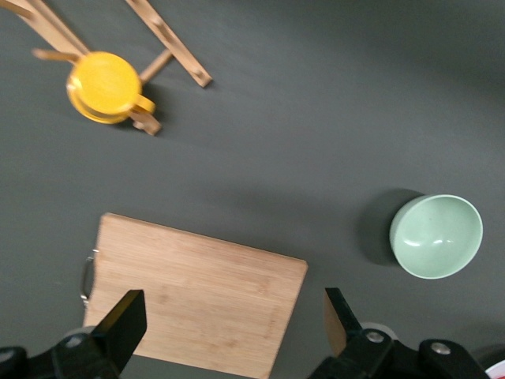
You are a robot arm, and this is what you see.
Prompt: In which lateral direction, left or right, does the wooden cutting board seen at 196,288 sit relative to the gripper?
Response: Left

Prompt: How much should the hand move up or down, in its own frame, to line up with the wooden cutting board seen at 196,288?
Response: Down: 12 centimeters

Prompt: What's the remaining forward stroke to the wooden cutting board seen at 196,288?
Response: 33 centimeters

